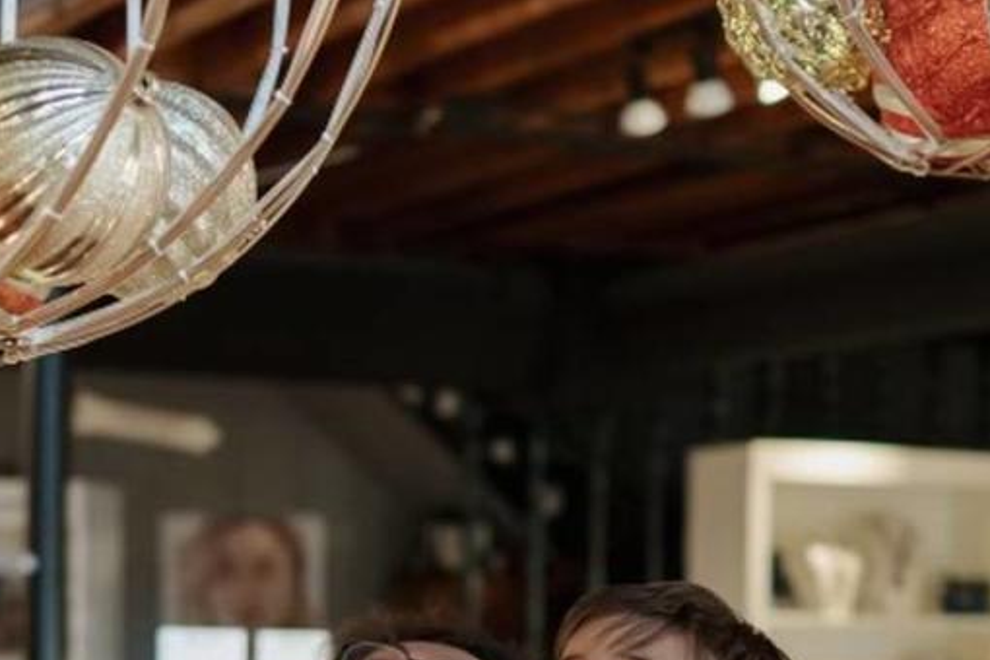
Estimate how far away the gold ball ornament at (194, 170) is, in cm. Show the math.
Endpoints: (178, 83), (181, 271)
Physical size ≈ 11.2 cm
Apparent size = sqrt((181 - 178)^2 + (271 - 83)^2) = 188 px
Focal length ≈ 2490 px
Depth = focal length * physical size / apparent size = 2490 * 11.2 / 188 = 148.3 cm
